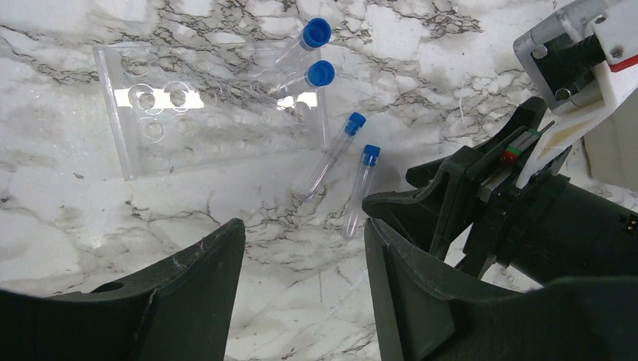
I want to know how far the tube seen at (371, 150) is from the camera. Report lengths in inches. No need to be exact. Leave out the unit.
11
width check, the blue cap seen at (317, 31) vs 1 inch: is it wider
no
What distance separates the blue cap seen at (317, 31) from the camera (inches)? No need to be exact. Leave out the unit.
7
